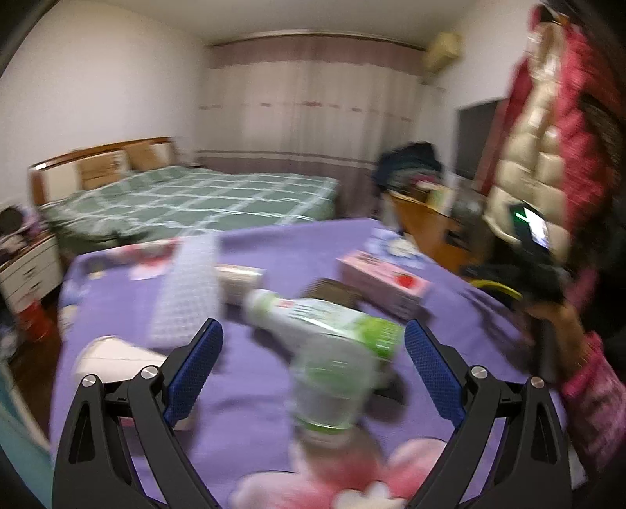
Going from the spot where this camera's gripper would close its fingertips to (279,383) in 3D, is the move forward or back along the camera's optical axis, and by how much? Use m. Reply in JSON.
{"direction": "forward", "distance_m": 0.058}

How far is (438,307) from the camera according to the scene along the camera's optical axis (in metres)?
0.304

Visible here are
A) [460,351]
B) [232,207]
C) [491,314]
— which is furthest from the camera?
[232,207]

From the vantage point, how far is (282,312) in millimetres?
218

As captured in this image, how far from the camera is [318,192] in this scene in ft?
5.388

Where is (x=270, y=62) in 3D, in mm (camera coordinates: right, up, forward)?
(-535, 2612, 2382)

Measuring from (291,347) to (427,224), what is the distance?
1.345 meters

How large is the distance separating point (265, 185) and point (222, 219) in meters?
0.809

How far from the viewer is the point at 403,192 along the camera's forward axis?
2.042 m

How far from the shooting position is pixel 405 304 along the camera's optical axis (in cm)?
26.9

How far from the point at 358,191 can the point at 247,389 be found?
2972 mm

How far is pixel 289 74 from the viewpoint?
2.451m

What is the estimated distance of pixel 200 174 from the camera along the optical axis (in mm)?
2230

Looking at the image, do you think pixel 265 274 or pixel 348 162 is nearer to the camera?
pixel 265 274

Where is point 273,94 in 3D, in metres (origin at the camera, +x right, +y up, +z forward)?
(-0.479, 2.146, 2.594)

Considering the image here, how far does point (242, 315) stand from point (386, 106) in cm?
311.5

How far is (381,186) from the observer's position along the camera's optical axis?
2.286 m

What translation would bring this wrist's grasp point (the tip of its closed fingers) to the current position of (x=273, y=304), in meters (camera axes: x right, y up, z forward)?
(-0.035, -0.010, 0.098)

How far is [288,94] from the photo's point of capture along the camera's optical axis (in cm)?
257.3

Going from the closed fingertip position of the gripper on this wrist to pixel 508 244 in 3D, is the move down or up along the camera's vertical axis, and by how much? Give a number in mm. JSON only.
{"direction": "up", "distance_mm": 80}

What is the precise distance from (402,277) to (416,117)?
3.078m

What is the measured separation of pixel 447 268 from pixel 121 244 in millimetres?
1383

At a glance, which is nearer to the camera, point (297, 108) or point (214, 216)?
point (214, 216)

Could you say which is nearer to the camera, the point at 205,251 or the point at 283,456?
the point at 283,456

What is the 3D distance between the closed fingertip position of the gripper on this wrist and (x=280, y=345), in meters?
0.116

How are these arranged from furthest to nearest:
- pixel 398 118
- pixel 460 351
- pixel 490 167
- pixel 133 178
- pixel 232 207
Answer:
pixel 398 118 > pixel 133 178 > pixel 232 207 > pixel 490 167 > pixel 460 351

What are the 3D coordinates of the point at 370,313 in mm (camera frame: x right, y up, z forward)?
(75, -68, 287)
